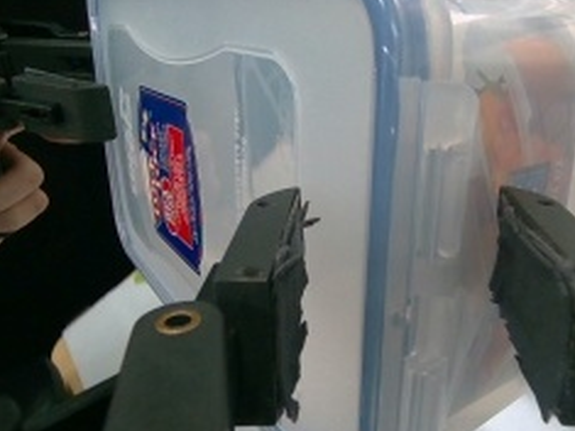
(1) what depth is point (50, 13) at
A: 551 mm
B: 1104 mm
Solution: B
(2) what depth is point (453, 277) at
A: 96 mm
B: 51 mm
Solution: A
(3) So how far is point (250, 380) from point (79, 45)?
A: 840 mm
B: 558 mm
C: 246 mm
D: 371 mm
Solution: C
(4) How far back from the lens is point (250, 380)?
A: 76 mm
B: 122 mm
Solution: A
